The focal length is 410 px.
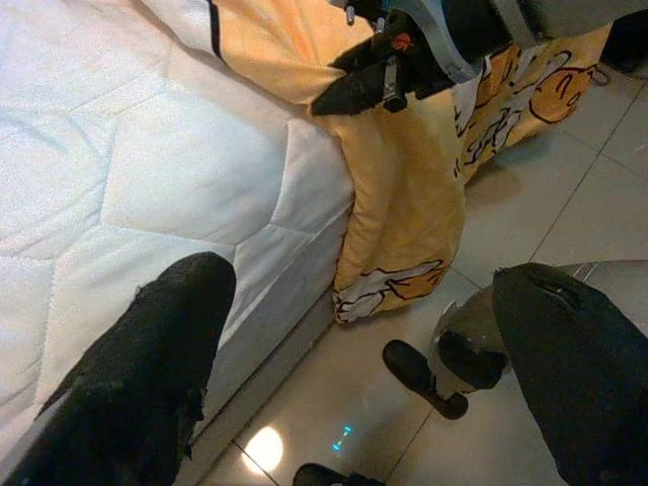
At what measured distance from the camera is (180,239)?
28.5 cm

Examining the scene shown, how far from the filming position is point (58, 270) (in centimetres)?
25.5

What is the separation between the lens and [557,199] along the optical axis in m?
0.984

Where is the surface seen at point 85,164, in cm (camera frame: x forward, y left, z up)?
(27.7, 16.3, 5.4)

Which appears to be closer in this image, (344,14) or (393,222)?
(344,14)

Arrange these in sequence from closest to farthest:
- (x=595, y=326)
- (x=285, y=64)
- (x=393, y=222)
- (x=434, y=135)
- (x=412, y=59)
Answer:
(x=595, y=326), (x=412, y=59), (x=285, y=64), (x=434, y=135), (x=393, y=222)

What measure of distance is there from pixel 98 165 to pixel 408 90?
209mm

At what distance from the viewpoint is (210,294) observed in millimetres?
87

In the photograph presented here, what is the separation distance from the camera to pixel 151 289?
79mm

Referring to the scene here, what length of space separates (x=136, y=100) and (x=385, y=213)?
251 mm

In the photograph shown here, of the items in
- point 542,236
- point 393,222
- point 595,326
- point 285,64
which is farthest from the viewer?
point 542,236

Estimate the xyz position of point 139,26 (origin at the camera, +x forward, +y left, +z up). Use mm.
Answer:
(326, 149, 173)

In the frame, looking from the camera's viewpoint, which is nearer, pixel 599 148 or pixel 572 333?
pixel 572 333

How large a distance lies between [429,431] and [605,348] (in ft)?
2.591

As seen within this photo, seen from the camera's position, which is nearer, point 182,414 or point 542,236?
point 182,414

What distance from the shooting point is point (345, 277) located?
0.547 metres

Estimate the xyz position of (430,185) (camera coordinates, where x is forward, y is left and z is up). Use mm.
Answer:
(435, -108, 62)

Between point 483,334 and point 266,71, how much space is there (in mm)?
352

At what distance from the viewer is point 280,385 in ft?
2.576

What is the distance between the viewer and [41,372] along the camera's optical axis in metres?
0.245

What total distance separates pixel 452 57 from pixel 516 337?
0.180 meters

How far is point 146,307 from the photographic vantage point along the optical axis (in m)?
0.073

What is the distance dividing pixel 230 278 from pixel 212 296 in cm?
1.1
